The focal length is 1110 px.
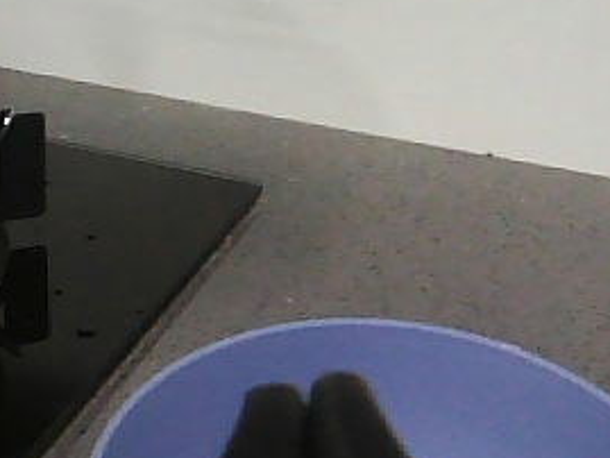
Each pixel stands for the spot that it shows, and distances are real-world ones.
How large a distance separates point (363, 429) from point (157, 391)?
0.677 feet

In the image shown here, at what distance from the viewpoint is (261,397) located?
11.0 cm

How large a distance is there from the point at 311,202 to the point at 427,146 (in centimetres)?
10.5

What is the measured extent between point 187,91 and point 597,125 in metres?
0.245

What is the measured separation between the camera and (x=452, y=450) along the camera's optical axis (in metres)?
0.332

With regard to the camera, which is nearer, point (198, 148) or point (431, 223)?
point (431, 223)

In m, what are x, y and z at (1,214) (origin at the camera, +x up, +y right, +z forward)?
(0.007, -0.132, 0.486)

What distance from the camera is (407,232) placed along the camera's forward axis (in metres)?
0.544

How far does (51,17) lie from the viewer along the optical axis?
0.683 meters

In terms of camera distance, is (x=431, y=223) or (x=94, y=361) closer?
(x=94, y=361)

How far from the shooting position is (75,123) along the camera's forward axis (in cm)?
63.4

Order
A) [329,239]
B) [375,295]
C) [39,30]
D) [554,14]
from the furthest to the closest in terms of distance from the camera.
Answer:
[39,30] > [554,14] > [329,239] > [375,295]

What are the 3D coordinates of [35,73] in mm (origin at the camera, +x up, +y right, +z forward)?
(99, -171, 702)

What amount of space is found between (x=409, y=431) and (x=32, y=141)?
226mm

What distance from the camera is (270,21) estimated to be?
64.1 centimetres

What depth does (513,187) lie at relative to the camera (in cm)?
59.4

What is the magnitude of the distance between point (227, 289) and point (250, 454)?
393 mm

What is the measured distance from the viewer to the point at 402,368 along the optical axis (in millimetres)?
332

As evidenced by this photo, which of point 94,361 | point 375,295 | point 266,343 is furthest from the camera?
point 375,295

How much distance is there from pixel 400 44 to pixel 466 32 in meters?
0.038

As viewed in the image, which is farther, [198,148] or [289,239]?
[198,148]

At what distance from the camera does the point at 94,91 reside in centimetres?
67.9

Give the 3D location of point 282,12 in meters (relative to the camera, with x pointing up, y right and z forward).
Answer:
(0.126, -0.013, 0.637)
